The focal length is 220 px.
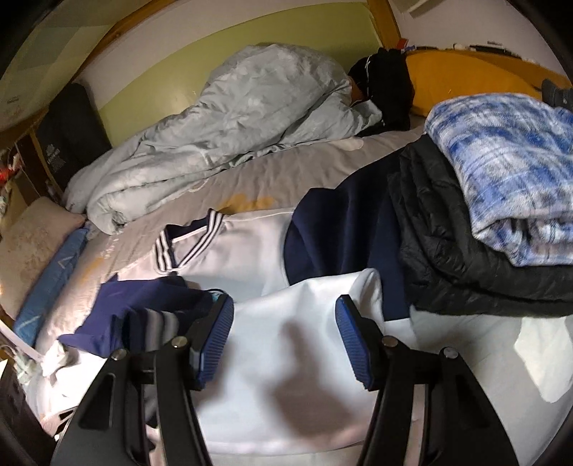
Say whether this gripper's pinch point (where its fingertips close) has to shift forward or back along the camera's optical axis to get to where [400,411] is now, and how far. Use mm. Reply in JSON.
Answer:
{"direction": "back", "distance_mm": 87}

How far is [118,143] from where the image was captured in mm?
797

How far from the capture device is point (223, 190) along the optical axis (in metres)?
0.518

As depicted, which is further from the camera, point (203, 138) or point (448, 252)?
point (203, 138)

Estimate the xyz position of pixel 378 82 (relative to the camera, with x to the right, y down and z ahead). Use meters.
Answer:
(0.322, -0.549, 0.560)

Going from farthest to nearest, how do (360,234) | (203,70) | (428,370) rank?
1. (203,70)
2. (360,234)
3. (428,370)

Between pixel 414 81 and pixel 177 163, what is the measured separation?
78.9cm

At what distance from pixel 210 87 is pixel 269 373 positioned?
29.02 inches

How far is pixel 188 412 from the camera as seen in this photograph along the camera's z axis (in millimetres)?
43

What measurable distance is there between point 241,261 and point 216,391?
183 millimetres

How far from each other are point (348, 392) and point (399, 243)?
130 mm

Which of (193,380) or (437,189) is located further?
(437,189)

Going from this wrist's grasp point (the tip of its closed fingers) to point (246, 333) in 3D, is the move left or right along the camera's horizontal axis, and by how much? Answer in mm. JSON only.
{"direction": "left", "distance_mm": 33}

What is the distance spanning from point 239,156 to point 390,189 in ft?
1.661

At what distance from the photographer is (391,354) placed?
0.068 metres

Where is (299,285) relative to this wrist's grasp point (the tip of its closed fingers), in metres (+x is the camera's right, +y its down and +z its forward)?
(0.011, 0.000, 0.054)

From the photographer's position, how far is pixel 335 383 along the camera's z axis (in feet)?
0.426

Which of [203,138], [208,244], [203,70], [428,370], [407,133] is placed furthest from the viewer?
[203,70]

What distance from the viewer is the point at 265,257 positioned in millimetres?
283

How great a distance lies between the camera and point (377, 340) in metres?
0.078

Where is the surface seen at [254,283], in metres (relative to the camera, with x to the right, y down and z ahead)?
(-0.037, 0.049, 0.256)

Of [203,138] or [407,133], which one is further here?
[203,138]

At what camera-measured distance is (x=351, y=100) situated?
530 millimetres

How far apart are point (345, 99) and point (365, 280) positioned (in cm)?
56.4

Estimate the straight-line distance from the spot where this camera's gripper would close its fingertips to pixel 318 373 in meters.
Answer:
0.063

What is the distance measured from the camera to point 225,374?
5.87 inches

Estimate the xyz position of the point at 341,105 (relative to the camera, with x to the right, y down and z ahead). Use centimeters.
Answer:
(15.1, -36.4, 48.9)
